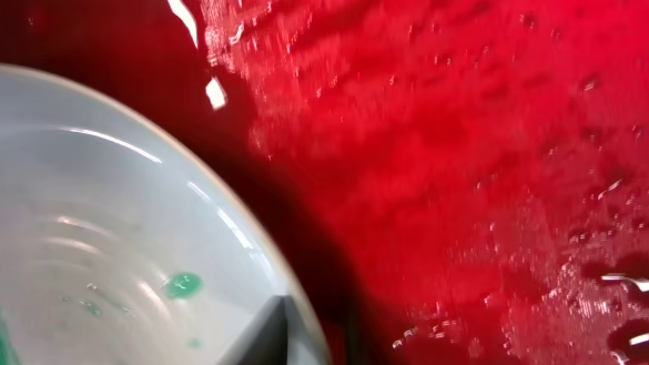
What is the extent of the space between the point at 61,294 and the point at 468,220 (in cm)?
12.5

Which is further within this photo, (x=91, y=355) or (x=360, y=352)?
(x=91, y=355)

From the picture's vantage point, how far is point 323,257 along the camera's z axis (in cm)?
9.6

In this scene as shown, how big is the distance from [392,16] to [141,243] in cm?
9.3

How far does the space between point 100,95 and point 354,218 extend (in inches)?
3.12

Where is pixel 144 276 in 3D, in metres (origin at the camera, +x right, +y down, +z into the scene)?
(-0.054, 0.028, 0.107)

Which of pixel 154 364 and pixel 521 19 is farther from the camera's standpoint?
pixel 154 364

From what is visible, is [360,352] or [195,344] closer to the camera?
[360,352]

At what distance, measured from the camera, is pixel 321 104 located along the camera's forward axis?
91 millimetres

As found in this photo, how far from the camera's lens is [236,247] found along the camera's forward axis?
0.326 feet

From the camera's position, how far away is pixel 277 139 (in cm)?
9.4

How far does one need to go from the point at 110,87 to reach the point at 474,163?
3.93 inches

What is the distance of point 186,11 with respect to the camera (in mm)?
94

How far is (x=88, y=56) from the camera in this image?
99 mm

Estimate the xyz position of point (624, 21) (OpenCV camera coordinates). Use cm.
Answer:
(6.3, -3.4, 7.7)

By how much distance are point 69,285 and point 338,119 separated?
0.10m

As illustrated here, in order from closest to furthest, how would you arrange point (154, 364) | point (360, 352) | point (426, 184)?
1. point (360, 352)
2. point (426, 184)
3. point (154, 364)

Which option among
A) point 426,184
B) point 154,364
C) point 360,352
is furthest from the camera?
point 154,364

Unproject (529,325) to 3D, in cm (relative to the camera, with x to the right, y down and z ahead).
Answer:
(5.0, 3.5, 8.9)

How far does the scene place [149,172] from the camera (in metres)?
0.10

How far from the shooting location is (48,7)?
0.329 ft

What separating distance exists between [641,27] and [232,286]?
0.375 feet

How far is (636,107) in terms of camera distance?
79mm
